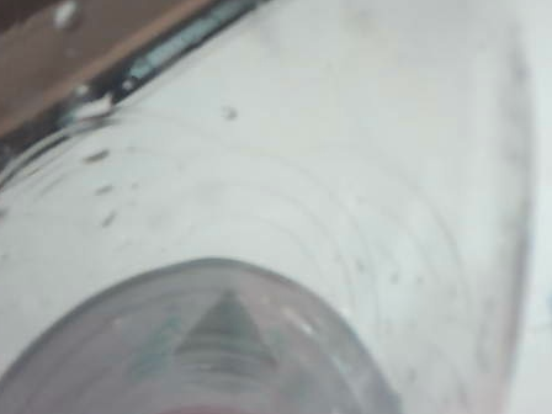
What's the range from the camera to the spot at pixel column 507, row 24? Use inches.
13.8in
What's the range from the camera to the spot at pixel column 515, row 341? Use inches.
8.8in
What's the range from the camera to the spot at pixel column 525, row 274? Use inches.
9.6in
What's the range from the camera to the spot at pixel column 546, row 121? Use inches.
11.3in
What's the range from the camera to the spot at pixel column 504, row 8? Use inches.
14.2in
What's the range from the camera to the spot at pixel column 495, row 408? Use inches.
8.3in
